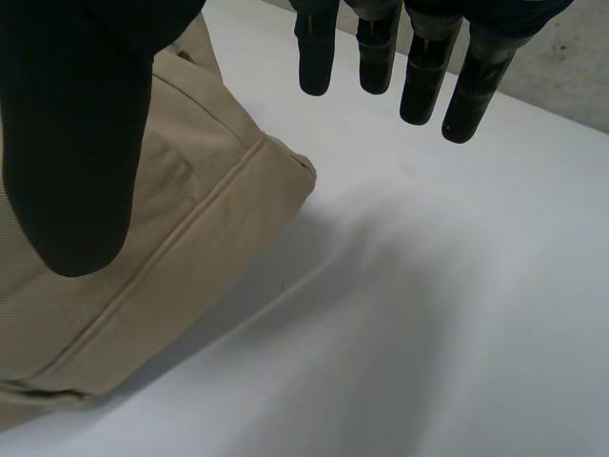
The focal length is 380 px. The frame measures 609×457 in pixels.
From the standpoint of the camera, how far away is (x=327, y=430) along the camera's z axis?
14.8cm

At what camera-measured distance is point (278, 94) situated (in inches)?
15.71

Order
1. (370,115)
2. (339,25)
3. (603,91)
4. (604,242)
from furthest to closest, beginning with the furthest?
(339,25) > (603,91) > (370,115) > (604,242)

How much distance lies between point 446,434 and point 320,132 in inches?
10.30

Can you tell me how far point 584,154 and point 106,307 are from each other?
0.499 meters

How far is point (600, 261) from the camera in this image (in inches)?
10.29

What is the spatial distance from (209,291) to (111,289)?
0.126ft

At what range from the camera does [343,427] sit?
15.1 centimetres

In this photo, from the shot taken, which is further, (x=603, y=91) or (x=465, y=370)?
(x=603, y=91)

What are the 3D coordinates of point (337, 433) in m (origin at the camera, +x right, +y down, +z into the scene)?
(0.014, 0.083, 0.148)

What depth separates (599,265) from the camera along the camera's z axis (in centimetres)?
25.7

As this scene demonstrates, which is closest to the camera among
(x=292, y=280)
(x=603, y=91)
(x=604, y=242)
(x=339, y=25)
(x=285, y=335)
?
(x=285, y=335)

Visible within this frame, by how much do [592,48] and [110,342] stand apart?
61.2cm

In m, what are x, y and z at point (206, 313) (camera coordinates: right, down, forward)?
(-0.046, 0.042, 0.180)

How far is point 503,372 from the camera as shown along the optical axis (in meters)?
0.182

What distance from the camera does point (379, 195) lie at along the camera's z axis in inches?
11.16

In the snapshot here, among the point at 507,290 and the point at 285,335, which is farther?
the point at 507,290

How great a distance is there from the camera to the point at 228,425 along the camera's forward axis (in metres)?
0.144

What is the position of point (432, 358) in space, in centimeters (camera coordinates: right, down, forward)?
(6.4, 6.5, 18.2)

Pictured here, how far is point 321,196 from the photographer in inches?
10.63

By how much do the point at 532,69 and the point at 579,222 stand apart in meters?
0.326

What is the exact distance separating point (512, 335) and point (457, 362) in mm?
42

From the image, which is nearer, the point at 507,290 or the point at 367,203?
the point at 507,290
